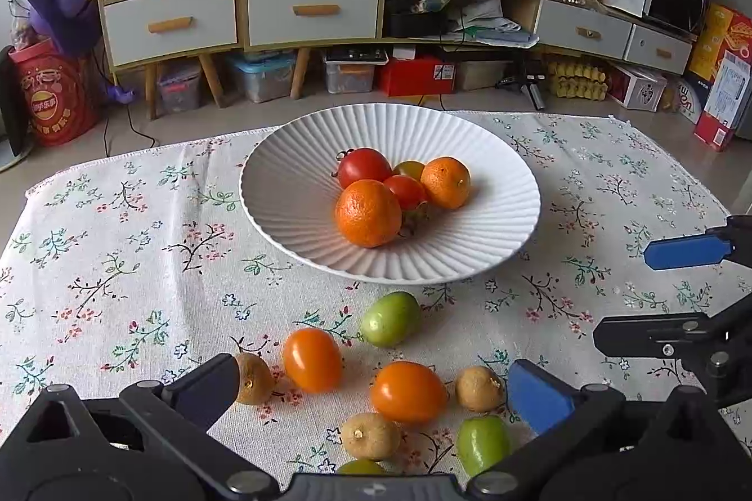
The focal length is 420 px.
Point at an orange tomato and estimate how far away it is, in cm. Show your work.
Pixel: (312, 360)
Edges: (312, 327), (312, 394)
Size in pixels = 394 - 327 = 67 px
Actual size ≈ 3.4 cm
Depth = focal length * actual size / size in pixels = 420 * 3.4 / 67 = 21.3 cm
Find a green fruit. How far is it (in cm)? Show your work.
Pixel: (390, 319)
Edges: (366, 341), (415, 299)
Size in pixels = sqrt((415 - 366)^2 + (341 - 299)^2) = 65 px
Actual size ≈ 3.5 cm
Depth = focal length * actual size / size in pixels = 420 * 3.5 / 65 = 22.6 cm
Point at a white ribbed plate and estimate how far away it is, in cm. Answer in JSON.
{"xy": [285, 194], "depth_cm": 28.4}
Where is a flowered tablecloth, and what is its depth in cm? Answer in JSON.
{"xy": [105, 273], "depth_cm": 25.5}
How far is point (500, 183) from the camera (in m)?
0.296
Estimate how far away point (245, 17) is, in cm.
91.7
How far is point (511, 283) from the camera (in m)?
0.272
